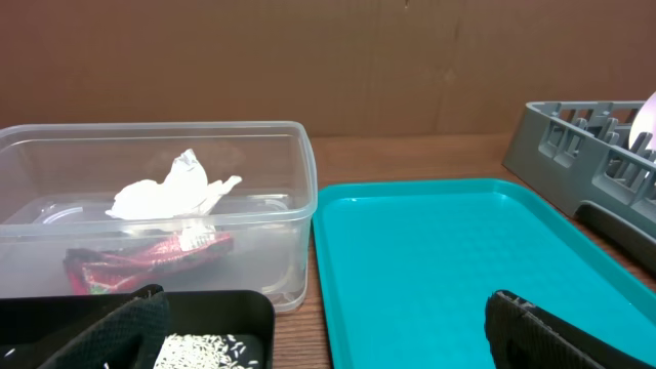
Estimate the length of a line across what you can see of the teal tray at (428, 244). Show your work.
Physical size ≈ 30.5 cm
Opposite edges: (321, 277), (625, 270)
Size in pixels = sqrt((625 - 321)^2 + (277 - 270)^2) = 304 px
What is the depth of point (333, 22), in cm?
52.8
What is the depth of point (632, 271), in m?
0.35
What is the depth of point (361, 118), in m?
0.62
